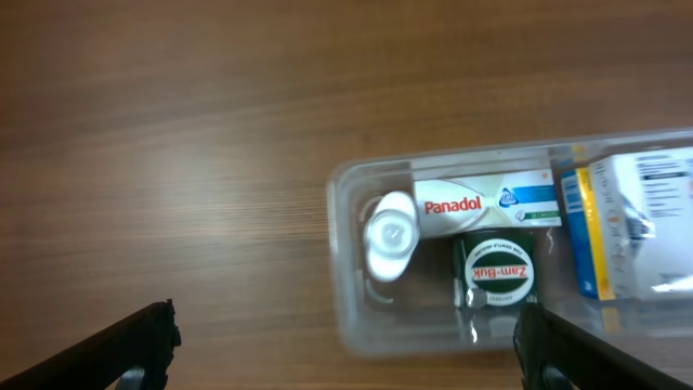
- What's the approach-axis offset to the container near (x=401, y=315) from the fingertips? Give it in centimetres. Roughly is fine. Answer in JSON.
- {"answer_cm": 18}
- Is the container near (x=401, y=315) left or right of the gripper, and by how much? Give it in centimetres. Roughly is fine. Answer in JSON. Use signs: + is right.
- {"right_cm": 5}
